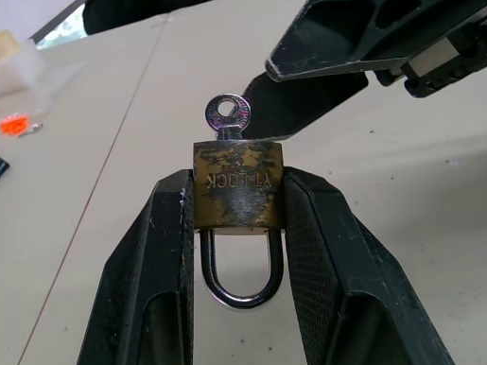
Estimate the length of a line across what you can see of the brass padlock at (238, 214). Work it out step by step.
Actual size ≈ 5.6 cm
Edge pixels: (238, 95), (238, 307)
Apparent size = 307 - 95 = 212 px
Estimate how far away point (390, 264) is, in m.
0.062
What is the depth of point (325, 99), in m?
0.119
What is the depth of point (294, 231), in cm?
8.4
